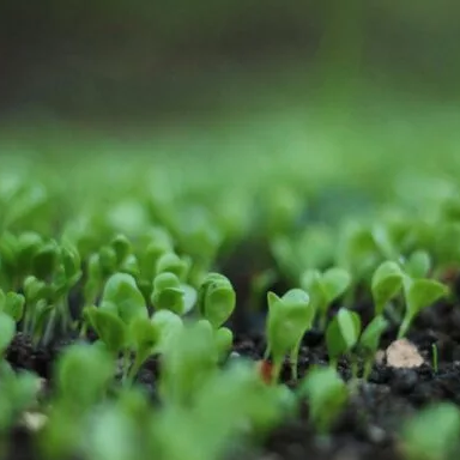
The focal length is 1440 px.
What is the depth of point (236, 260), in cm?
42.5
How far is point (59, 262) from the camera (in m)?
0.36
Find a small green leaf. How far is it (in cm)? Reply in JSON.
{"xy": [325, 395], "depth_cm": 29.3}
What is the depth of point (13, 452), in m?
0.28
